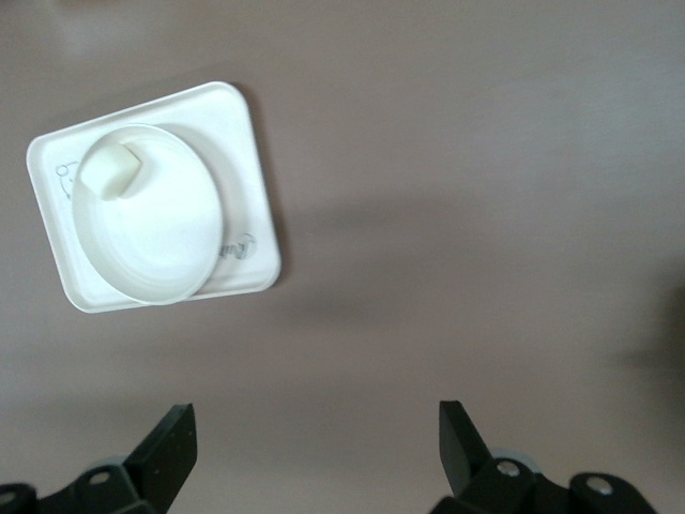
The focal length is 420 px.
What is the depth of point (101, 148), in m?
0.43
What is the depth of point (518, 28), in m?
0.34
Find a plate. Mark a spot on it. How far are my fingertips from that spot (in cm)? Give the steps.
Where the fingertips would meet: at (317, 409), depth ≈ 16.4 cm
Plate: at (151, 240), depth ≈ 48.1 cm
Ahead = object depth − fingertip depth = 48.1 − 16.4 = 31.7 cm
Right of the fingertips ≈ -21.5 cm
Down from the fingertips ≈ -8.1 cm
Straight-line distance = √(ahead² + right² + down²) = √(31.7² + (-21.5)² + (-8.1)²) = 39.2 cm
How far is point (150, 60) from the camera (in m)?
0.44
